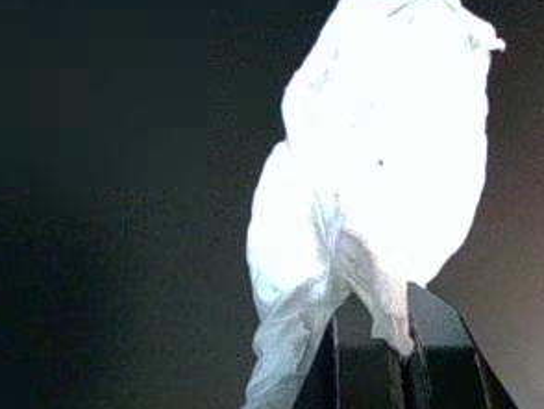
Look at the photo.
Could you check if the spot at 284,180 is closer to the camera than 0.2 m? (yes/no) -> yes
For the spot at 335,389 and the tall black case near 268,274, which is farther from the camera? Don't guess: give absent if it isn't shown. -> absent
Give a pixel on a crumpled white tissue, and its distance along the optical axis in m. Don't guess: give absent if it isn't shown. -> 370,187, 0.110 m
